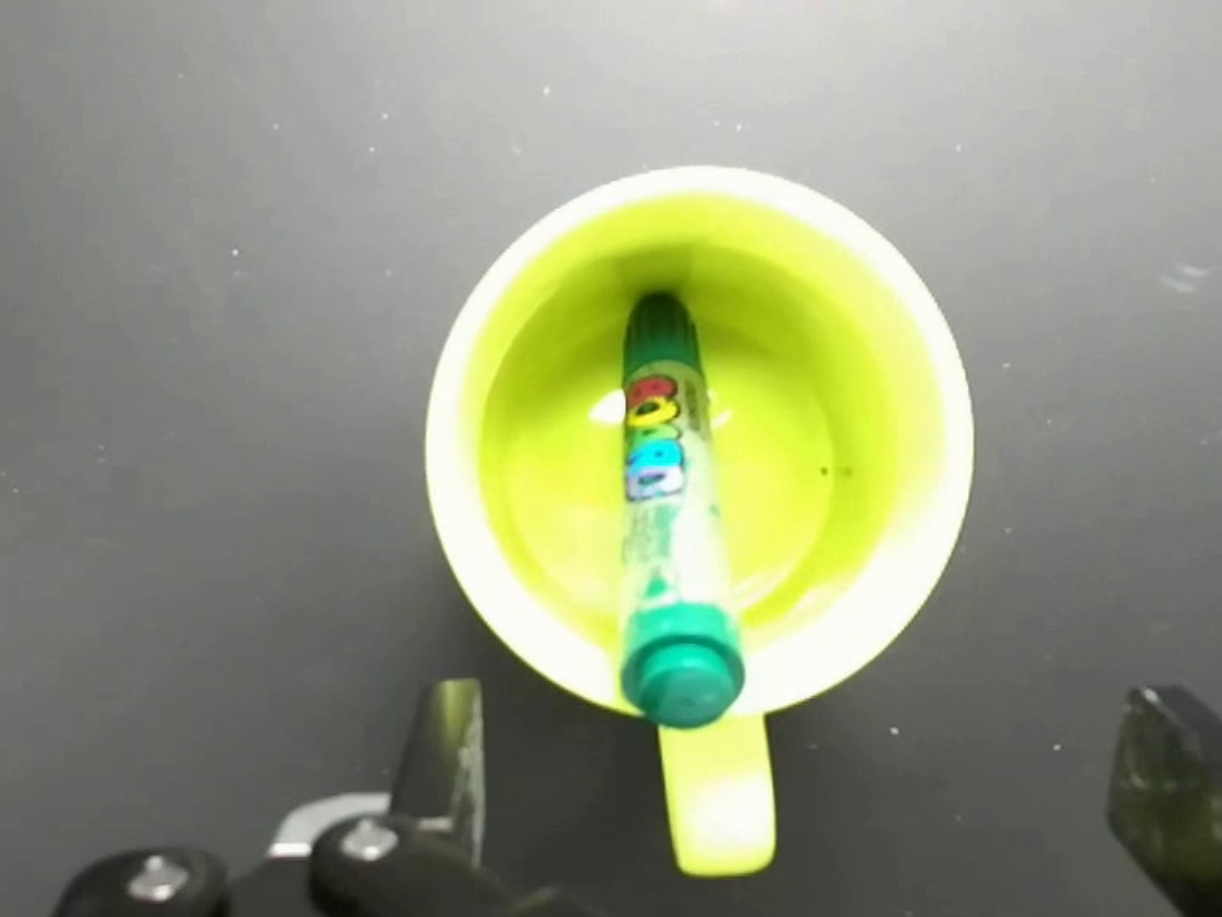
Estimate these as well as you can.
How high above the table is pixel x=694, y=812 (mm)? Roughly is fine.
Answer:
Relative to the table, the height of pixel x=694, y=812 is 79 mm.
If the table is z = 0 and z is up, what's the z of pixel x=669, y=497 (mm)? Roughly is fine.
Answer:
Measured up from the table, pixel x=669, y=497 is at 81 mm.
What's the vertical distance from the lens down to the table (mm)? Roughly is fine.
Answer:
The lens's height over the table is 285 mm.
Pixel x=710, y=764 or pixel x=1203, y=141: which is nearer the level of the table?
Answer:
Of pixel x=710, y=764 and pixel x=1203, y=141, pixel x=1203, y=141 is lower.
